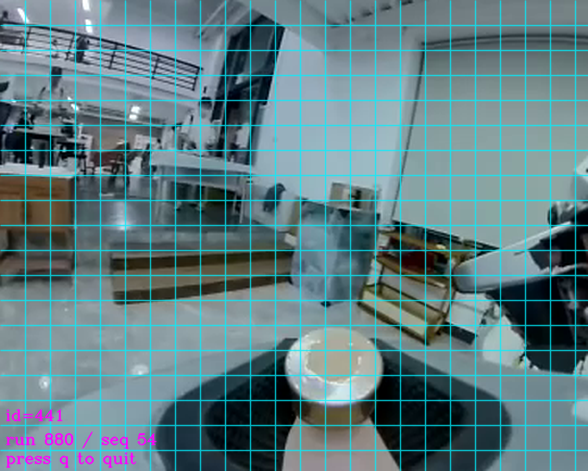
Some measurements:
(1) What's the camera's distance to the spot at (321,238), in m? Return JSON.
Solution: {"answer_m": 1.95}
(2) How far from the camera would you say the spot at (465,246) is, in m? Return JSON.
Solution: {"answer_m": 1.52}
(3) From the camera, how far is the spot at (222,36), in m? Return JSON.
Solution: {"answer_m": 5.51}
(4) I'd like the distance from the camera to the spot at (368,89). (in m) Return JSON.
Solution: {"answer_m": 2.19}
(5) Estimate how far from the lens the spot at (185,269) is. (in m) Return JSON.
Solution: {"answer_m": 1.96}
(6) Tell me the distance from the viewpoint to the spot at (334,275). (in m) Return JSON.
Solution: {"answer_m": 1.89}
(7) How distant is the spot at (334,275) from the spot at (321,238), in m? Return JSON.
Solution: {"answer_m": 0.32}
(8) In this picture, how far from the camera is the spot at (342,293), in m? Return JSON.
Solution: {"answer_m": 2.02}
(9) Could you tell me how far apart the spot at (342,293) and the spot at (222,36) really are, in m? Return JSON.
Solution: {"answer_m": 7.32}
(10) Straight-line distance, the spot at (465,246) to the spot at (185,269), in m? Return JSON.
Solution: {"answer_m": 2.18}
